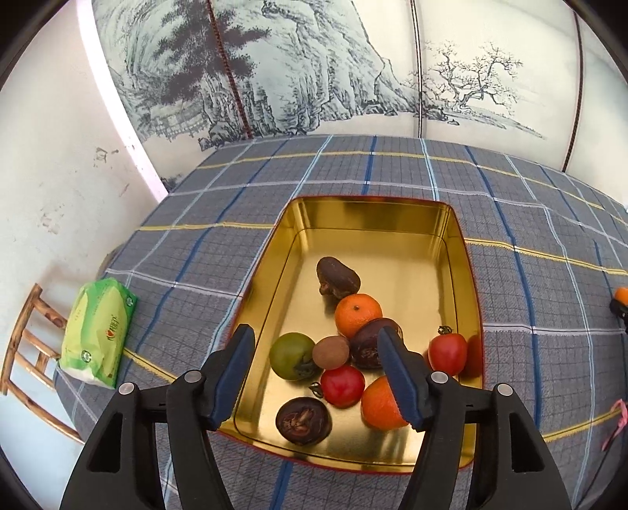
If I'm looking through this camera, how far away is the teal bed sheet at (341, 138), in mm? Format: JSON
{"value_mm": null}
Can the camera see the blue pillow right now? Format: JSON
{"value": false}
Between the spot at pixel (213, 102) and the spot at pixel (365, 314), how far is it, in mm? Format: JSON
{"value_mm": 728}
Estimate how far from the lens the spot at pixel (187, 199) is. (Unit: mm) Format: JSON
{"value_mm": 419}
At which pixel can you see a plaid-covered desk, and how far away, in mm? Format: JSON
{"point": [196, 251], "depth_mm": 304}
